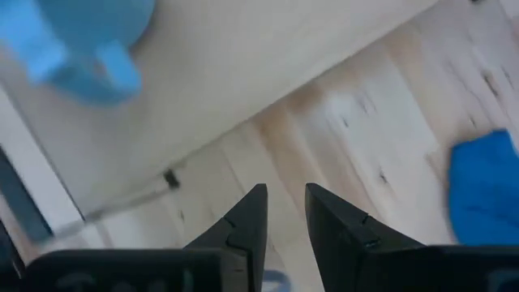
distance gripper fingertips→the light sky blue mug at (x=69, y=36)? about 10.7 centimeters
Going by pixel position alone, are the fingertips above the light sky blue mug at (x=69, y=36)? no
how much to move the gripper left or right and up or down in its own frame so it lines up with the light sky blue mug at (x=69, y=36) left 8.6 centimeters and up 6.0 centimeters
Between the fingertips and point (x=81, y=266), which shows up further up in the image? the fingertips
